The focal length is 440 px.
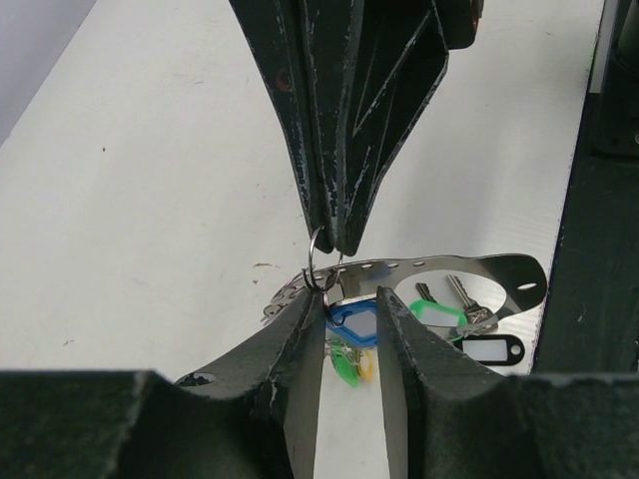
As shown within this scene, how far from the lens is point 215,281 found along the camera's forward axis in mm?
406

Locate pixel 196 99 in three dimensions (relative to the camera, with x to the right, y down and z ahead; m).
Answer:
(-0.140, -0.160, 0.508)

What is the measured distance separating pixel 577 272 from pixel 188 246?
0.342 metres

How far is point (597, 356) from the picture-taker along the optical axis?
10.80 inches

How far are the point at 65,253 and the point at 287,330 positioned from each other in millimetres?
470

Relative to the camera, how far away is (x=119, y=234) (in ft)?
1.546

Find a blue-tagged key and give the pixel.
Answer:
[355, 321]

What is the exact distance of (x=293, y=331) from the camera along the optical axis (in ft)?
0.327

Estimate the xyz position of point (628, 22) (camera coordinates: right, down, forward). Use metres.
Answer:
(0.229, -0.162, 0.302)

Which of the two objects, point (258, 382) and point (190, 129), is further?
point (190, 129)

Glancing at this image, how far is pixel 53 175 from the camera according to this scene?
0.545 m

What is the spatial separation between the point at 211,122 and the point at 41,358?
294 millimetres

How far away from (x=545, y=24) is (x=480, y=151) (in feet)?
0.480

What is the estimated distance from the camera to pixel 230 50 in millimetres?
523

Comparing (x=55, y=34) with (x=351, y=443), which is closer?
(x=351, y=443)

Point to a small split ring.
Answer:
(317,267)

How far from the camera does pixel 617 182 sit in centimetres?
31.2

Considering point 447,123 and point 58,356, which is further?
point 58,356

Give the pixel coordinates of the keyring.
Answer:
[484, 264]

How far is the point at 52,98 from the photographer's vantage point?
608 millimetres
